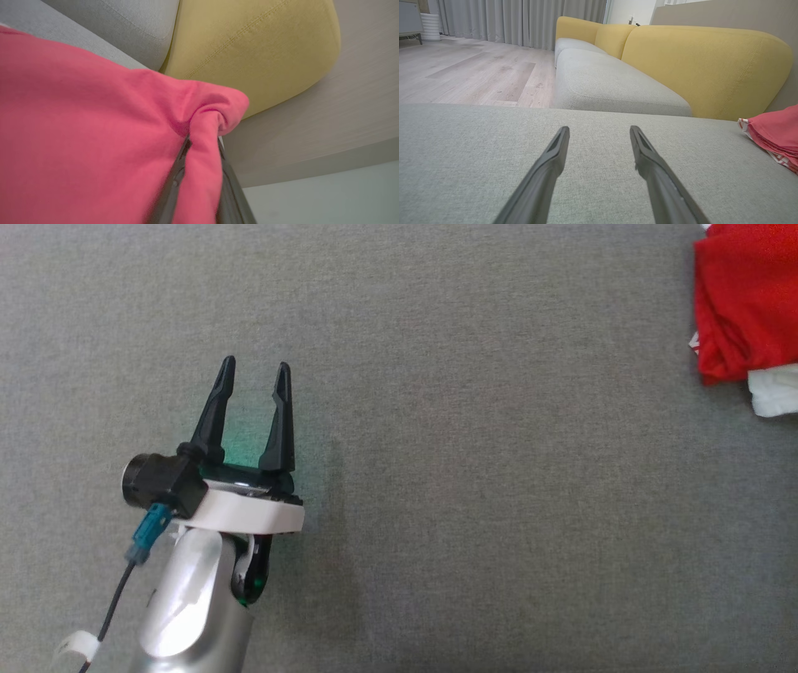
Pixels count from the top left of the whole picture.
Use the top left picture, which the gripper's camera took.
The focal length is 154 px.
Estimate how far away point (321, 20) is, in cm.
29.8
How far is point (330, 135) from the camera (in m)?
0.372
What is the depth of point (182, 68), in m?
0.411
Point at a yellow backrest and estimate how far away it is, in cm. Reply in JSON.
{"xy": [249, 46], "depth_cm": 32.5}
